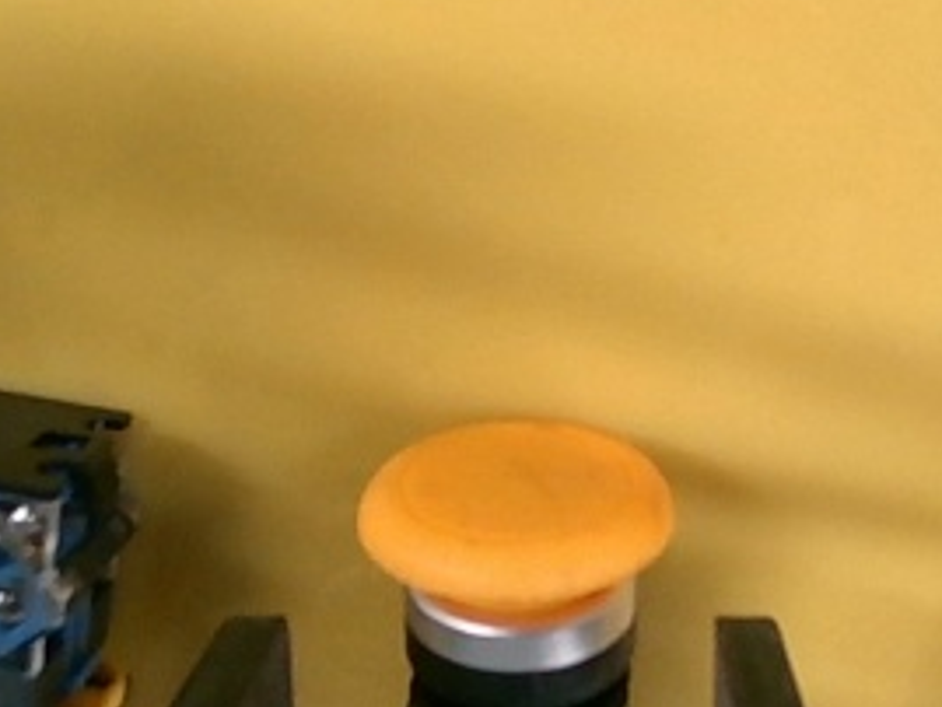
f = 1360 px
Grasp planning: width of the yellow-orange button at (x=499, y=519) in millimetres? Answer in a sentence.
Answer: Measured across, the yellow-orange button at (x=499, y=519) comes to 37 millimetres.
